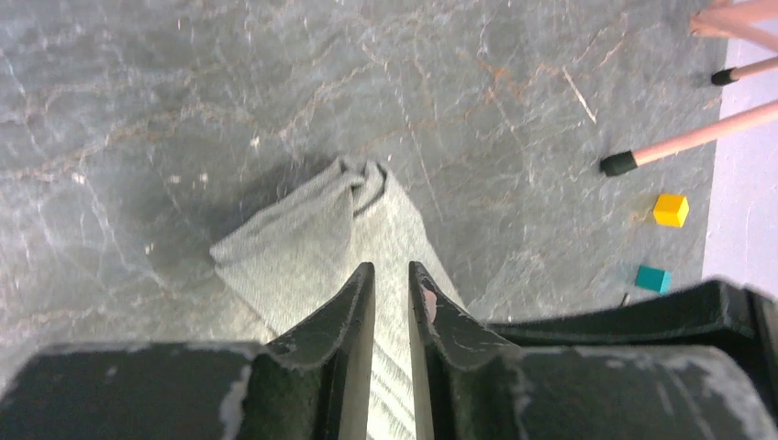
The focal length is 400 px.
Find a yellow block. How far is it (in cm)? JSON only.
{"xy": [671, 208], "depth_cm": 43.5}
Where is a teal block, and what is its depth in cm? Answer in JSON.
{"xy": [655, 279], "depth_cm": 43.2}
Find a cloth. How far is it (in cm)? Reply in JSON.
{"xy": [344, 222], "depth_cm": 19.4}
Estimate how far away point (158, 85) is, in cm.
14.8
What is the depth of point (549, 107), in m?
0.30
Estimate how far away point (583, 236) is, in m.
0.36
